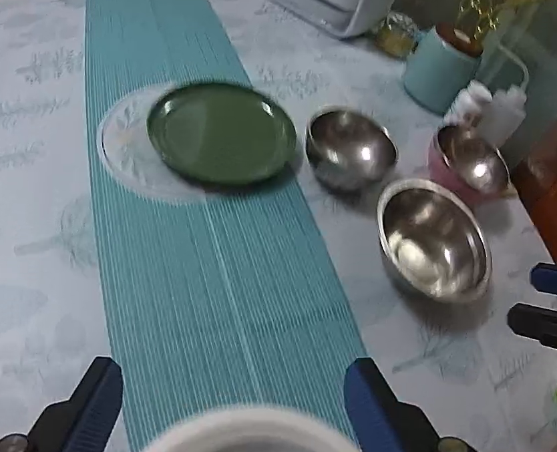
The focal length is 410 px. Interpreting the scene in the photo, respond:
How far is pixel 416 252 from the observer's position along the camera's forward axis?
0.462 meters

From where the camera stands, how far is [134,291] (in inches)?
13.86

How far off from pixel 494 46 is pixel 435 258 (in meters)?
0.448

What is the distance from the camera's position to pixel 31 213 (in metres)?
0.365

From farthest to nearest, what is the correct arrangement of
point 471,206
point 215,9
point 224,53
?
point 215,9
point 224,53
point 471,206

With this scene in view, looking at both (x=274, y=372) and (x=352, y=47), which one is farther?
(x=352, y=47)

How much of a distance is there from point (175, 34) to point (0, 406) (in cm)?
57.8

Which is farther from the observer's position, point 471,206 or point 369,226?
point 471,206

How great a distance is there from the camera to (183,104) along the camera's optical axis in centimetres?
48.9

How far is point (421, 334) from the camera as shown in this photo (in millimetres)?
405

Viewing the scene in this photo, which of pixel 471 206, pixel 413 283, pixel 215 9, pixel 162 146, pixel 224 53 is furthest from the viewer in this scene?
pixel 215 9

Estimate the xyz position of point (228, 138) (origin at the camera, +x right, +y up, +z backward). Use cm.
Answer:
(-5.9, 10.5, -48.3)

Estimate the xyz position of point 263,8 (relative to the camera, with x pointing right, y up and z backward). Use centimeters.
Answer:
(-1.8, 42.2, -71.7)

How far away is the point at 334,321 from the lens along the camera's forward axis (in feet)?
1.271

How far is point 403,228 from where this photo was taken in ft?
1.521

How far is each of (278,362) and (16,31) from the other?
661 mm

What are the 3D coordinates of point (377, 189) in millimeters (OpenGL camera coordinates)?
(124, 47, -504)

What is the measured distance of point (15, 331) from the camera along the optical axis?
0.298 m

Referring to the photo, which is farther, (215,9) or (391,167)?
(215,9)

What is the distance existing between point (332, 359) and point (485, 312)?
0.711ft

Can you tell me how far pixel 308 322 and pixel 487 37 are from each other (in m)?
0.614

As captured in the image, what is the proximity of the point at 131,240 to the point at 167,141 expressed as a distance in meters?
0.135

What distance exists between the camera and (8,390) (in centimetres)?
26.9
